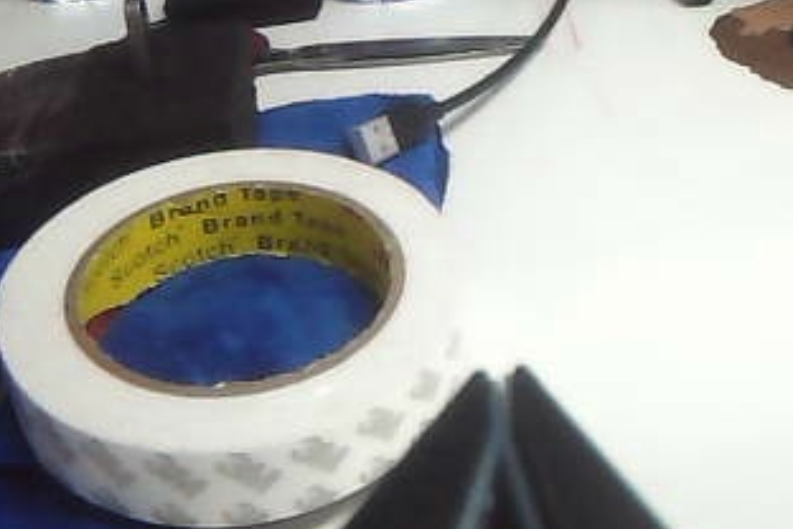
Question: Is the tape roll more than 0.16 metres wide, edge to edge?
Answer: no

Question: Camera-to-tape roll range (m)?
Answer: Looks like 0.264 metres.

